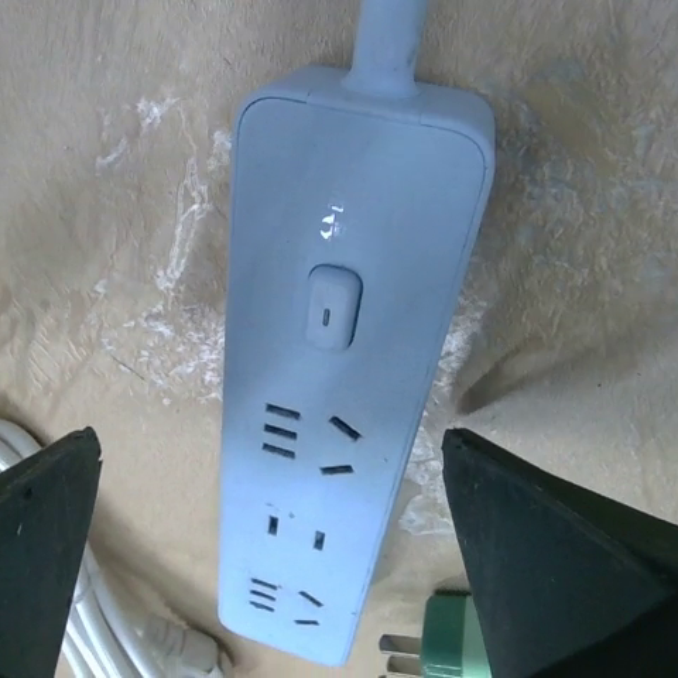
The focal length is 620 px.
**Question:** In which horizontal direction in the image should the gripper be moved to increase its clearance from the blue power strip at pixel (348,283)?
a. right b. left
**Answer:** b

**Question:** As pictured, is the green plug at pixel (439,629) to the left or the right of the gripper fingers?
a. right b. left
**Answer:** a

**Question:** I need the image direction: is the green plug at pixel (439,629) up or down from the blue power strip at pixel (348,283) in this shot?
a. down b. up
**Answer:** a

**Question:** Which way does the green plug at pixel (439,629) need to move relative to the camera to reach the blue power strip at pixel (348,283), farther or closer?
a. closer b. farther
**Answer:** a

